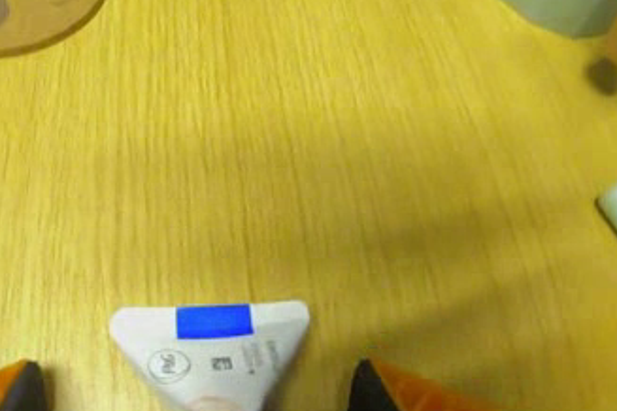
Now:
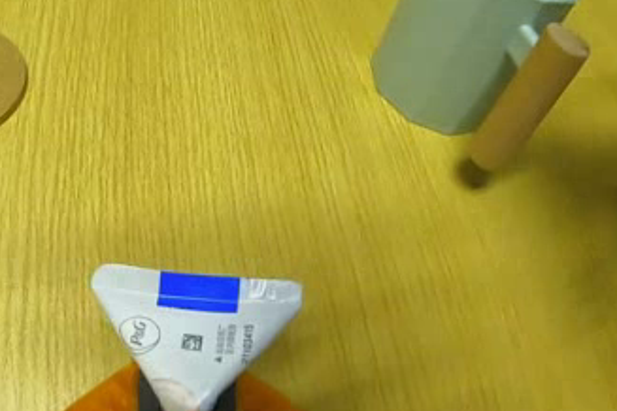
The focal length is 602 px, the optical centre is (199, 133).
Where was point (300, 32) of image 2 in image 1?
out of view
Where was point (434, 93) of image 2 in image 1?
out of view
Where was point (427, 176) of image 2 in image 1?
[557, 78]
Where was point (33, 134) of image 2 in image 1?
[118, 37]
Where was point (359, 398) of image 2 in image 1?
[515, 326]
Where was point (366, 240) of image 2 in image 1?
[505, 146]
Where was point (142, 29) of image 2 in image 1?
out of view
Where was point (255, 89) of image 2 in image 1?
out of view
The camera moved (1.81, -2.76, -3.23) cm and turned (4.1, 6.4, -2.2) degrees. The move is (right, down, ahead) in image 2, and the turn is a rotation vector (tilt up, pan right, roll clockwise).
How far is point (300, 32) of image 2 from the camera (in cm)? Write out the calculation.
Match in image 1: out of view, so can't triangulate
Estimated depth ≈ 33.0 cm
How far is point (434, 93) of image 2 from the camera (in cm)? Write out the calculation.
Match in image 1: out of view, so can't triangulate
Estimated depth ≈ 27.4 cm
